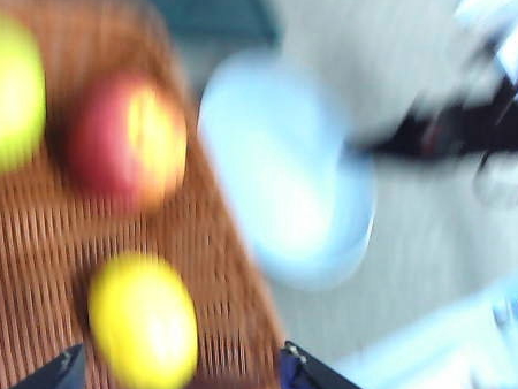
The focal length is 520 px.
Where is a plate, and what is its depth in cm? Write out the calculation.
Location: (290, 185)
Endpoints: (242, 54), (339, 282)
Span in pixels = sqrt((339 - 242)**2 + (282 - 54)**2) = 248 px
True span ~ 23.7 cm
Distance = focal length * true span / span in pixels = 520 * 23.7 / 248 = 49.7 cm
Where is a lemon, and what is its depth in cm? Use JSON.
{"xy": [143, 327], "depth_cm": 28.4}
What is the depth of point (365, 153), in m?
0.536
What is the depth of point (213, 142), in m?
0.446
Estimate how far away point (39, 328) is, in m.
0.301
